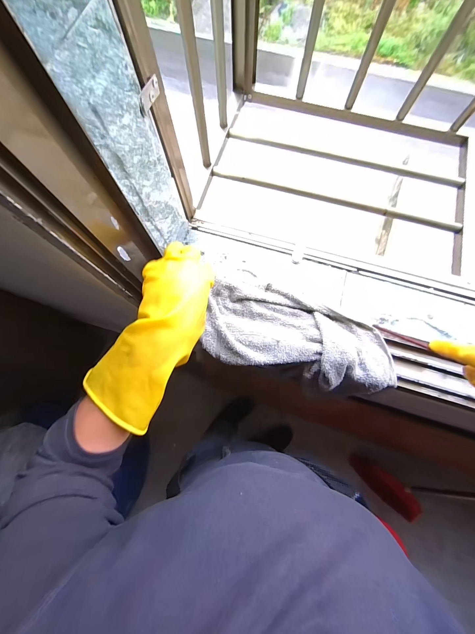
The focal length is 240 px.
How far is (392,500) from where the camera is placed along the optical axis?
44.31 inches

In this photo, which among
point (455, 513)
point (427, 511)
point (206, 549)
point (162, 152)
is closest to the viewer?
point (206, 549)

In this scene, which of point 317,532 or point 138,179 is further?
point 138,179

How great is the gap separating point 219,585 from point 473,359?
0.302m

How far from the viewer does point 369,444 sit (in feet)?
4.194

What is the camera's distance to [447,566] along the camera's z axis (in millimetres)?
1031

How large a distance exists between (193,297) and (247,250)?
0.215 metres

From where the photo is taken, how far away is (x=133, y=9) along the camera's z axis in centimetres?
21.3

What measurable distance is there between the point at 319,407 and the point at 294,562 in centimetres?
140.6

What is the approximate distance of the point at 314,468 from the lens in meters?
0.431

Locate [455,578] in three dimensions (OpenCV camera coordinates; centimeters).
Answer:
(90.4, 108.2, 100.5)

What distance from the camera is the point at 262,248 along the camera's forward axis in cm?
45.1

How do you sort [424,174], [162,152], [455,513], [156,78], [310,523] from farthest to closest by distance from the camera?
[455,513], [424,174], [162,152], [156,78], [310,523]

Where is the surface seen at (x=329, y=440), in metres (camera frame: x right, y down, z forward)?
(0.534, 0.716, 1.411)

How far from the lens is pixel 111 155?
0.231 metres

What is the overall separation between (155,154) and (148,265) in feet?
0.447

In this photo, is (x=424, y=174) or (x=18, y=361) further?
(x=18, y=361)

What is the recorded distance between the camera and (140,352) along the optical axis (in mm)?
254

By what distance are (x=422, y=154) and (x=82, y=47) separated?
0.728m

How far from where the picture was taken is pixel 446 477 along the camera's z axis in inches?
40.23

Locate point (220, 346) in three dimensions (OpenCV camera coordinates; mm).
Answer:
(-26, 46, 371)

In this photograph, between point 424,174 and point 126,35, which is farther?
point 424,174

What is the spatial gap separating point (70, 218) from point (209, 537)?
0.927 ft
